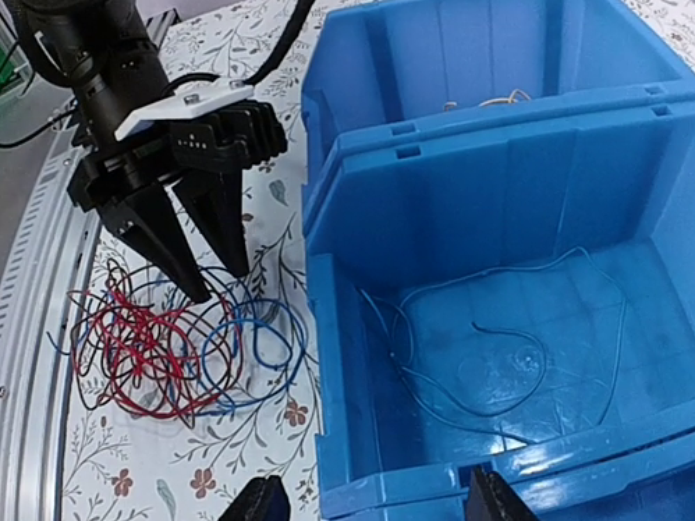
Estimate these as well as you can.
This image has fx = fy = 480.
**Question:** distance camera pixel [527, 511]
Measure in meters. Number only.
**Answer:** 0.073

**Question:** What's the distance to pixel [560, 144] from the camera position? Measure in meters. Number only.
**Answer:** 0.208

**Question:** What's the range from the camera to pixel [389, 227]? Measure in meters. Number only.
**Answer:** 0.249

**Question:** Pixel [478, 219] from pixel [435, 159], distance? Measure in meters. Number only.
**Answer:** 0.054

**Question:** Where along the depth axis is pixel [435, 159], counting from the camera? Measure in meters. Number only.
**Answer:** 0.211

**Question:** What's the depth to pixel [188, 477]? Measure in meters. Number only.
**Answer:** 0.263

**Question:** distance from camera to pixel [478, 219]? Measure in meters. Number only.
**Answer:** 0.249

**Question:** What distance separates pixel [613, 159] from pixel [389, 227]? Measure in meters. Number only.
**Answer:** 0.126

